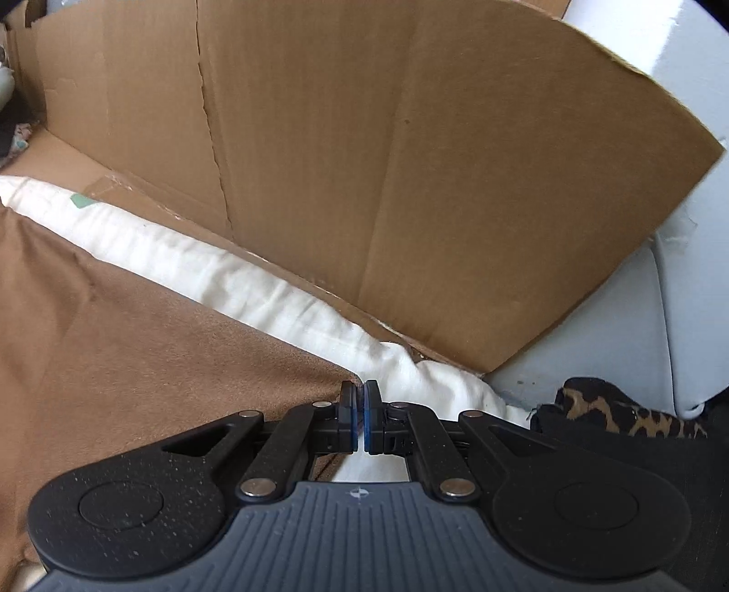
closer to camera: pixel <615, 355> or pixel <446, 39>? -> Pixel <446, 39> sits closer.
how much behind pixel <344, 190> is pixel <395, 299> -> 5 cm behind.
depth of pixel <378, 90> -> Somewhere near 12 cm.
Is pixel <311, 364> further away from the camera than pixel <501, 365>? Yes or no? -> no
